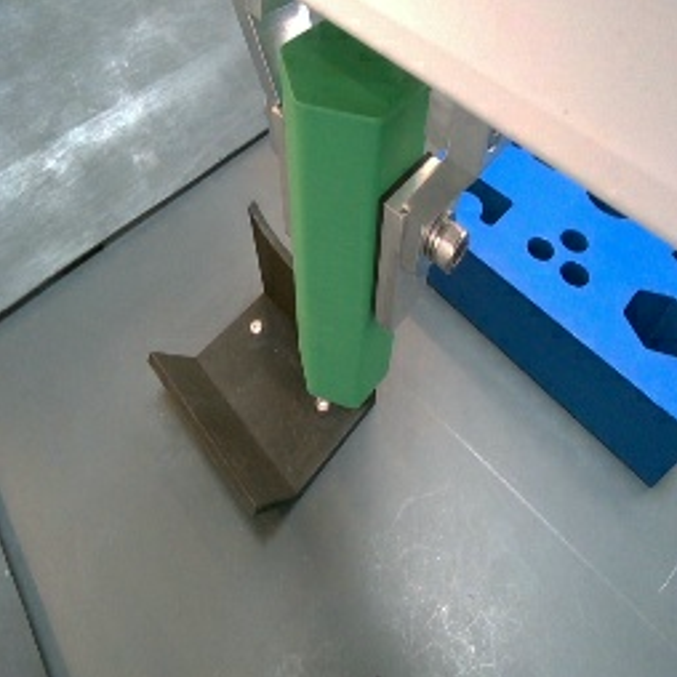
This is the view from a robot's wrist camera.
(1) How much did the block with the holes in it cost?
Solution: The photo can't show what it cost.
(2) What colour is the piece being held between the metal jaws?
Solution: Green
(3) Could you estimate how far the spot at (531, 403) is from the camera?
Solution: ~29.5 cm
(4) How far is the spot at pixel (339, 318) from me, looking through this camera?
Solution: ~14.0 cm
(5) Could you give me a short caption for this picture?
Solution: Robot gripper holding a part over a bracket
